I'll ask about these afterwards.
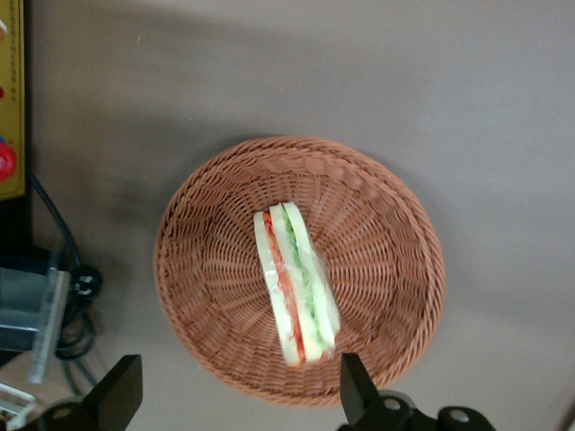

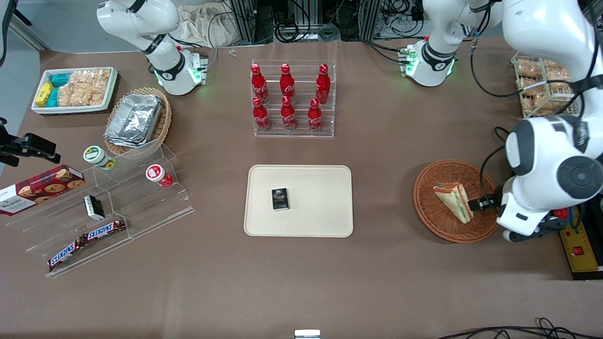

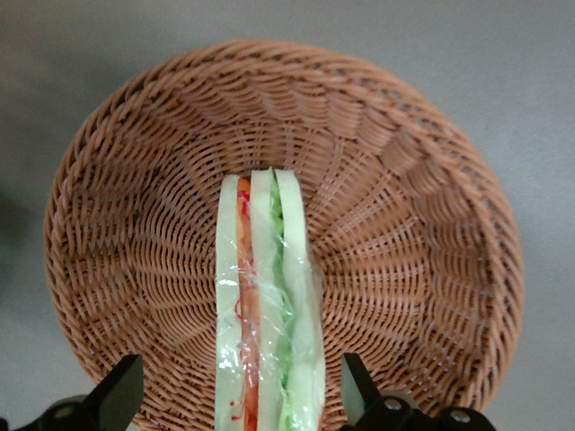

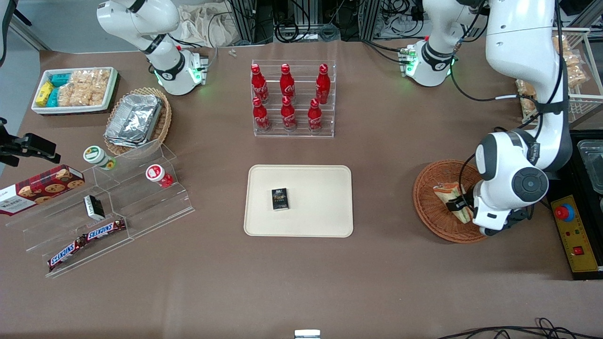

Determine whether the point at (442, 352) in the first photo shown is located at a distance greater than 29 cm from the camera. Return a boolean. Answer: True
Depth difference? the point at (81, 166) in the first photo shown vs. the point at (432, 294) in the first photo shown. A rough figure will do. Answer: Approximately 8 cm.
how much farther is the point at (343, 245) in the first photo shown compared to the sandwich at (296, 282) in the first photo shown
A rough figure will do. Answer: by 6 cm
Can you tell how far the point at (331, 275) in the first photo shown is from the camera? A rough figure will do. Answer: I'd estimate 38 cm.
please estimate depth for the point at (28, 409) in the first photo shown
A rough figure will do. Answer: Somewhere near 51 cm.
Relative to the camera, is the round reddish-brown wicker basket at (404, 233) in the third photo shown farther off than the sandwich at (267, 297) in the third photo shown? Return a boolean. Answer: True
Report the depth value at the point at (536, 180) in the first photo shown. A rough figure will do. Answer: Somewhere near 34 cm.
